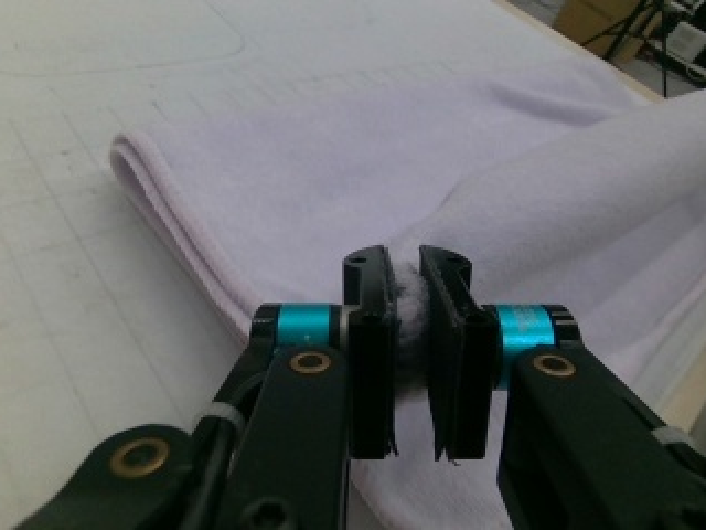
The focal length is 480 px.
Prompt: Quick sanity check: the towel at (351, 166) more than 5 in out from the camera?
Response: Yes.

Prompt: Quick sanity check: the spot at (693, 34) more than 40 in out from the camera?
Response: Yes.

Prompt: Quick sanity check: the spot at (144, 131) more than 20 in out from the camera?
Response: No.

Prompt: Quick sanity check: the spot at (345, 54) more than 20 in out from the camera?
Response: No.

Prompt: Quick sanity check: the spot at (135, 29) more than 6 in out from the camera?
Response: Yes.

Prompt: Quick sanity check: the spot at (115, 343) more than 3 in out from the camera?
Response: Yes.

